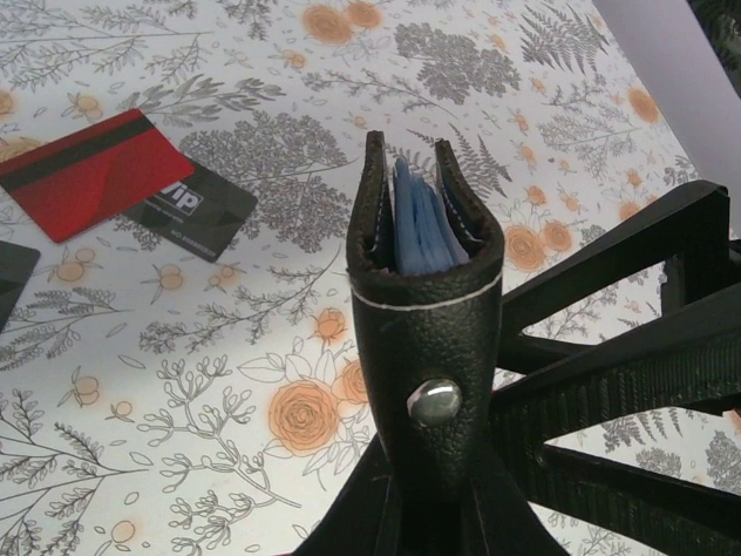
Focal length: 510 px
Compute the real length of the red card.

Around 3.3 inches long.

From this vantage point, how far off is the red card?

The depth is 11.0 inches.

